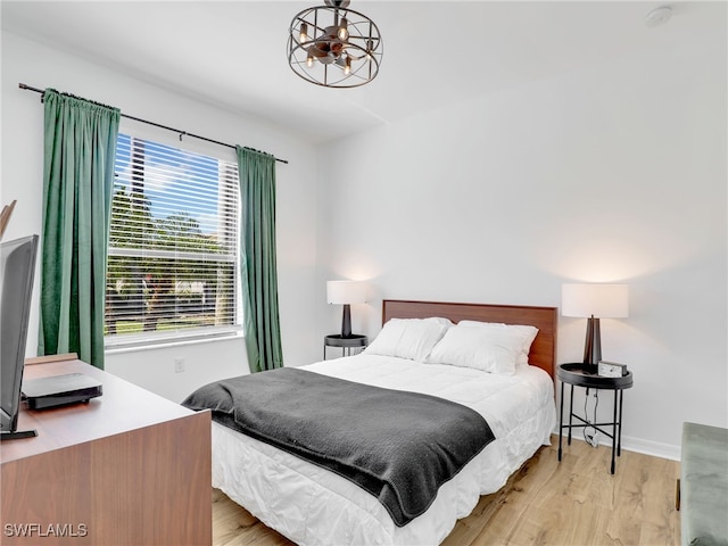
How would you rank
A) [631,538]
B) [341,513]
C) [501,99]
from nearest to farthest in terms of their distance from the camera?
[341,513], [631,538], [501,99]

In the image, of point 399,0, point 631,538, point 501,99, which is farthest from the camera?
point 501,99

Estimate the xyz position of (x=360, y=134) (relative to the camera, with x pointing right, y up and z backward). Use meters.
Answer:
(-0.04, 1.48, -4.33)

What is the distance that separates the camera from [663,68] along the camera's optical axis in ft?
8.90

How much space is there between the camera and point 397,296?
158 inches

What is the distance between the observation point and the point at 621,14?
2.38 m

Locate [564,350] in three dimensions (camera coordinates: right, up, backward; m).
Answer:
(1.52, -0.59, -3.06)

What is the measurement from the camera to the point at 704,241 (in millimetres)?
2562

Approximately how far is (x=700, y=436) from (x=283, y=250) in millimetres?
3578

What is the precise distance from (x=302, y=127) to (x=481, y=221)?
2112 millimetres

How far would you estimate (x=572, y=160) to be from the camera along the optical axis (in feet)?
9.97

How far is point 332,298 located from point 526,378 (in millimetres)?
1956

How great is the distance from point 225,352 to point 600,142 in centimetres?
352

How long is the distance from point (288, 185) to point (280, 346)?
5.61ft

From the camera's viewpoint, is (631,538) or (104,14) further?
(104,14)

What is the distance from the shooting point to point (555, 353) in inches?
120

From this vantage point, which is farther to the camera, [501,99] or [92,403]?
[501,99]

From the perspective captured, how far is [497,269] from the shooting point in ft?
11.1

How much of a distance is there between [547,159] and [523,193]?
12.0 inches

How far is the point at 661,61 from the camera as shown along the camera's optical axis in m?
2.72

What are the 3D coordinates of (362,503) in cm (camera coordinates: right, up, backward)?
(-1, -87, -152)

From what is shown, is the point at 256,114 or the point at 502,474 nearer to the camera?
the point at 502,474

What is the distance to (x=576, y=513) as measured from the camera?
203cm
